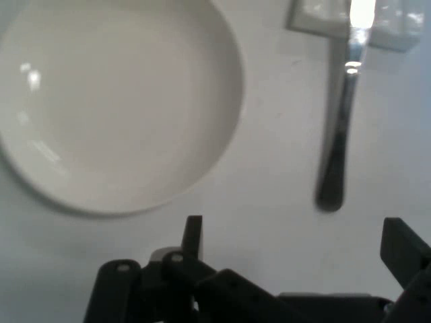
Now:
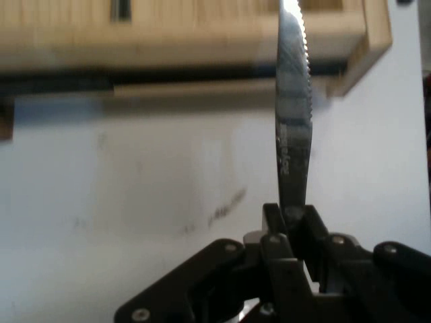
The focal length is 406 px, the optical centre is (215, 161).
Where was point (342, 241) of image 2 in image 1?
on the gripper
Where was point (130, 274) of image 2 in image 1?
out of view
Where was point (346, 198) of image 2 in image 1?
out of view
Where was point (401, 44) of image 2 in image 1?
out of view
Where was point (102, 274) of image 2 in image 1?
out of view
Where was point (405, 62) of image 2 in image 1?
out of view
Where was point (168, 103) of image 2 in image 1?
out of view
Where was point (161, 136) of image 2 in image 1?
out of view
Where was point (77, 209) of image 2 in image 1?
out of view
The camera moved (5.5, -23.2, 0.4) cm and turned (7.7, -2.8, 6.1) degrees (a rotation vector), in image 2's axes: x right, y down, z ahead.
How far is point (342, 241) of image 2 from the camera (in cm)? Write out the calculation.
In image 1: it moves with the camera, so can't triangulate
Depth ~ 14.0 cm
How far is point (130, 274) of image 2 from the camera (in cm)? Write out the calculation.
In image 1: out of view, so can't triangulate
Depth ~ 34.7 cm
